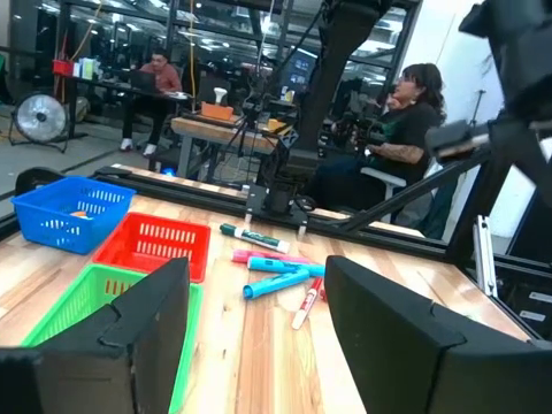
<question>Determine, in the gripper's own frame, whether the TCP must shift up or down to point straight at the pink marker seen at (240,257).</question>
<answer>To aim directly at the pink marker seen at (240,257), the end effector must shift, in its own frame, down.</answer>
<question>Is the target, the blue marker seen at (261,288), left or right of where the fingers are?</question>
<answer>Right for the blue marker seen at (261,288).</answer>
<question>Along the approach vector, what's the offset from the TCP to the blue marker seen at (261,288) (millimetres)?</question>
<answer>313 millimetres ahead.</answer>
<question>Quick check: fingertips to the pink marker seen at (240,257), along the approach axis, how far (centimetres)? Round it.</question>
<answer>Something like 40 centimetres.</answer>
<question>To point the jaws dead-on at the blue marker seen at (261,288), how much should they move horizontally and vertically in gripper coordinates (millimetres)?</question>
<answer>You'd move 33 millimetres to the right and 197 millimetres down.</answer>
